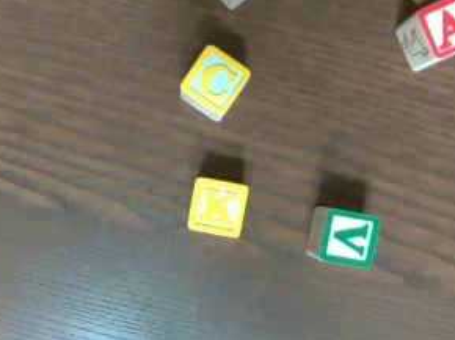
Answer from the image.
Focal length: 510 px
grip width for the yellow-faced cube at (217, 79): 3.0 cm
